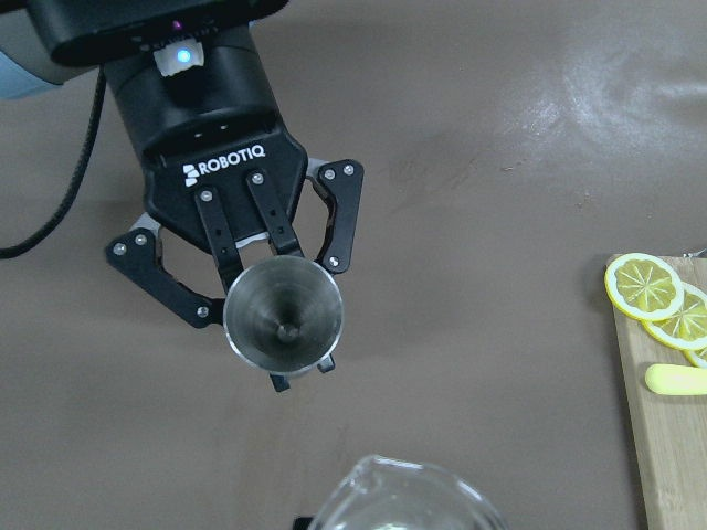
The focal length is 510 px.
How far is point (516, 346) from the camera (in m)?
0.408
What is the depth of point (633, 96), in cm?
52.0
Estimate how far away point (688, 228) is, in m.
0.456
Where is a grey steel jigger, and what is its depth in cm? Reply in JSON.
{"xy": [283, 308], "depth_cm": 20.3}
